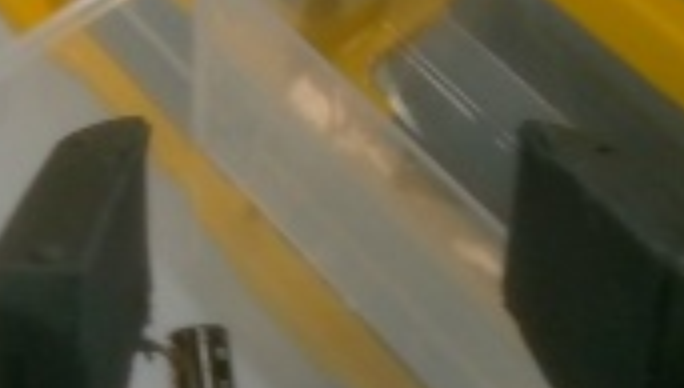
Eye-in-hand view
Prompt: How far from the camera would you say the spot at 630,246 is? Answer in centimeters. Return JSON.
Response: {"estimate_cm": 8.1}

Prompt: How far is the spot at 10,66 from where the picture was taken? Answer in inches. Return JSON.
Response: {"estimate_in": 5.4}

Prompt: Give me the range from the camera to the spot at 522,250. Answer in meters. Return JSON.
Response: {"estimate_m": 0.104}

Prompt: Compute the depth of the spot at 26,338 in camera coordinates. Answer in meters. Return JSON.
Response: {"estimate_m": 0.071}

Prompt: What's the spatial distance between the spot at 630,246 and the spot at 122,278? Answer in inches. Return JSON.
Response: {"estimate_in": 1.9}

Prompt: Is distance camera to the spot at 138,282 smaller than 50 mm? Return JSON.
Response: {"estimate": false}

